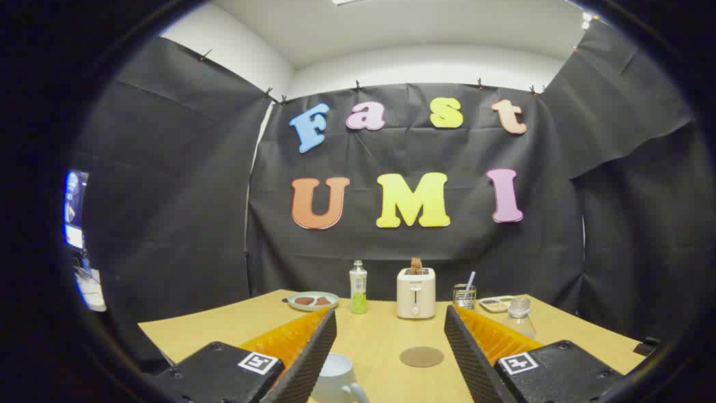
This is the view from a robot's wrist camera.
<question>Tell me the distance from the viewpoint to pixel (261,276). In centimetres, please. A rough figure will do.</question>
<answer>It's roughly 107 centimetres from the lens.</answer>
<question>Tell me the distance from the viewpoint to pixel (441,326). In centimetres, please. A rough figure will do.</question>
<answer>It's roughly 51 centimetres from the lens.</answer>
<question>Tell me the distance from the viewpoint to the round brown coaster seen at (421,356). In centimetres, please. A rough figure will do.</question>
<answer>It's roughly 34 centimetres from the lens.</answer>
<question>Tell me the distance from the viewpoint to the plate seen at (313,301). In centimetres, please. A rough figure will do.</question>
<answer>It's roughly 74 centimetres from the lens.</answer>
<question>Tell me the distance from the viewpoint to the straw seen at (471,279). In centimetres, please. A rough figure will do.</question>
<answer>It's roughly 69 centimetres from the lens.</answer>
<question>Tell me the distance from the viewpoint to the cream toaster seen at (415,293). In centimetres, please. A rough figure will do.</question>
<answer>It's roughly 61 centimetres from the lens.</answer>
